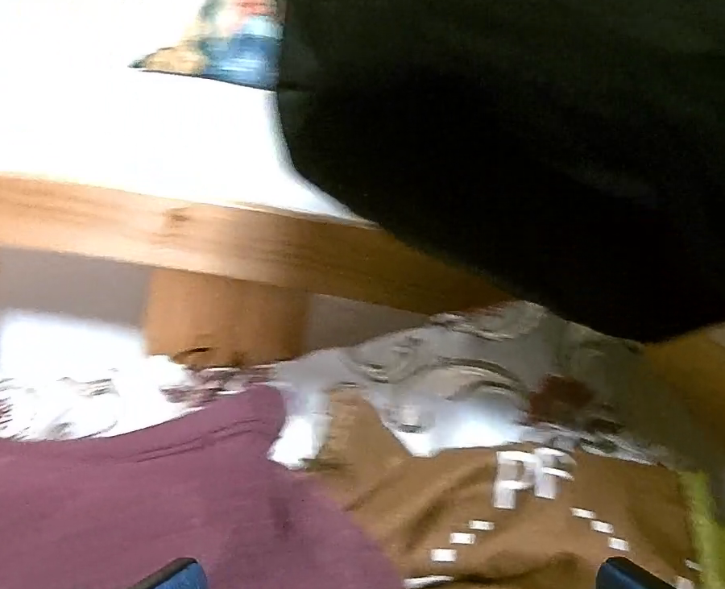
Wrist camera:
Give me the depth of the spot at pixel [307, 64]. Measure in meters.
The camera is 0.211 m from the spot at pixel [307, 64].
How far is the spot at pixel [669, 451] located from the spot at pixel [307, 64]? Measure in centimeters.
Estimated: 24.9 cm.
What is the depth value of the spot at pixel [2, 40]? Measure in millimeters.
424 mm, roughly.
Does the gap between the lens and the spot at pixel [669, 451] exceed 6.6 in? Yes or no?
Yes.
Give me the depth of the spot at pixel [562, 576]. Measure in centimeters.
About 19.8 cm.
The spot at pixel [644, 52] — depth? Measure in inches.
Maybe 5.9 in.
